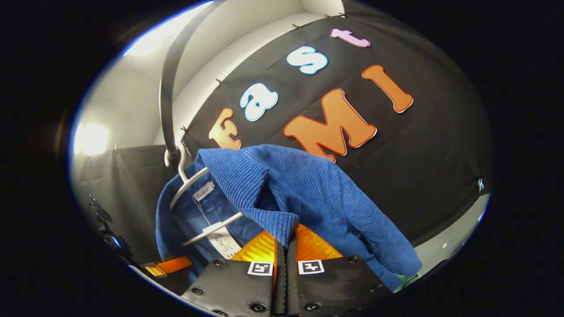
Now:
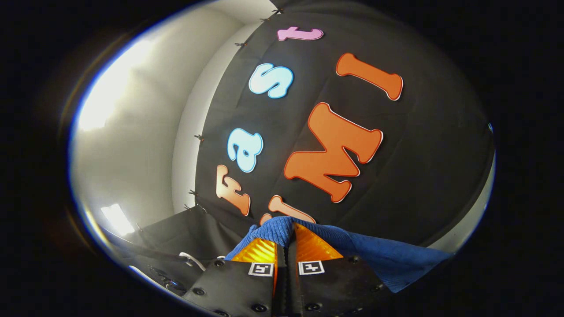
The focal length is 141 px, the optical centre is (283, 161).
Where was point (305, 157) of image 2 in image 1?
[307, 123]
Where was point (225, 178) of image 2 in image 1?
[226, 121]
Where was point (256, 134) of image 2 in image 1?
[274, 93]
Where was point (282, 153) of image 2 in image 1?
[289, 115]
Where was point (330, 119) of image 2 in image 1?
[340, 103]
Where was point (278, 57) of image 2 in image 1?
[322, 47]
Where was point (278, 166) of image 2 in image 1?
[280, 123]
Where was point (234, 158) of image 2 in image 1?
[244, 106]
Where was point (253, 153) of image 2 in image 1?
[264, 106]
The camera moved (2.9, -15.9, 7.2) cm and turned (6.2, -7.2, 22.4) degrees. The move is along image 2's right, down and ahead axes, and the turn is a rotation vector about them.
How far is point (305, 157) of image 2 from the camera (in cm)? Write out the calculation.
Match in image 1: (307, 123)
Lens distortion: too large to triangulate
Depth by eye: about 58.1 cm
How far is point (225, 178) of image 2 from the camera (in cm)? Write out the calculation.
Match in image 1: (226, 121)
Lens distortion: too large to triangulate
Depth by eye: about 83.6 cm
